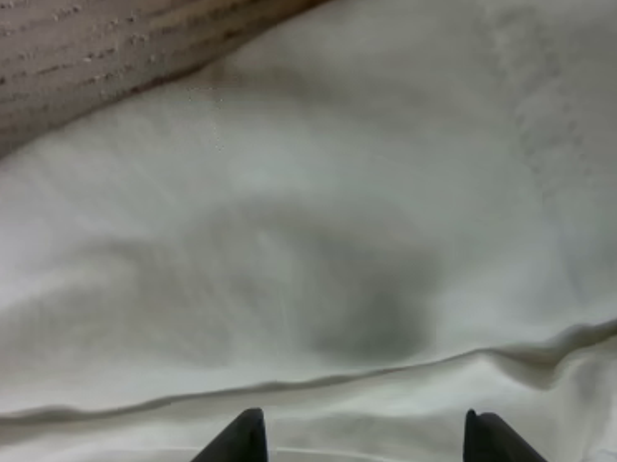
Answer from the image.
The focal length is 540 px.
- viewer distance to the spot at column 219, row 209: 4.4 inches
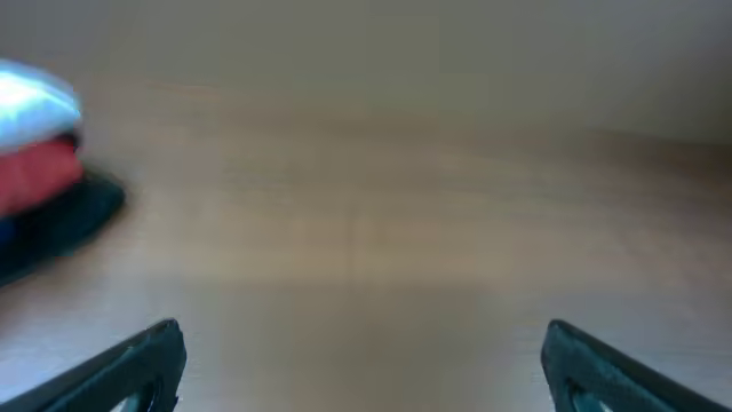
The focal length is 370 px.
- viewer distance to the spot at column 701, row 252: 19.6 inches
